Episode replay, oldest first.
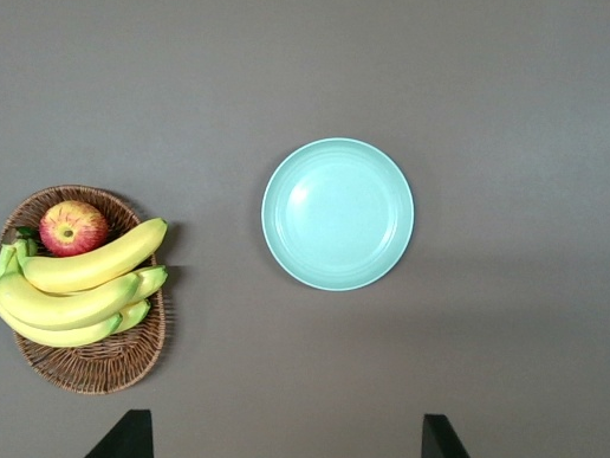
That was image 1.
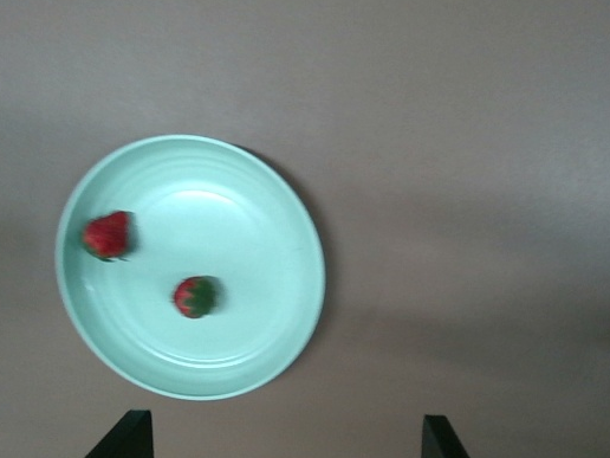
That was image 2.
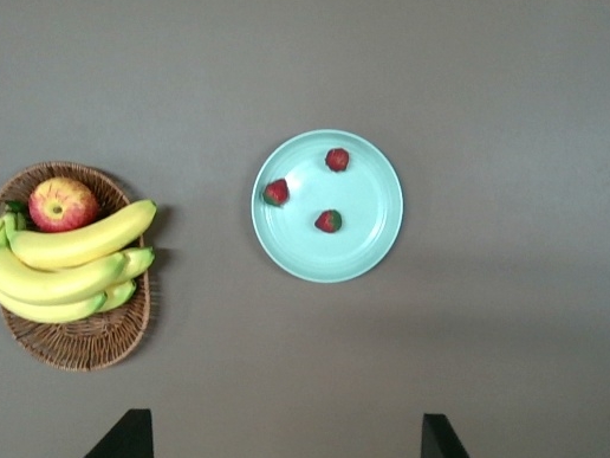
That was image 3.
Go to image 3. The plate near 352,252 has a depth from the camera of 63.0 centimetres.
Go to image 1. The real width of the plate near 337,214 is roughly 20.0 centimetres.
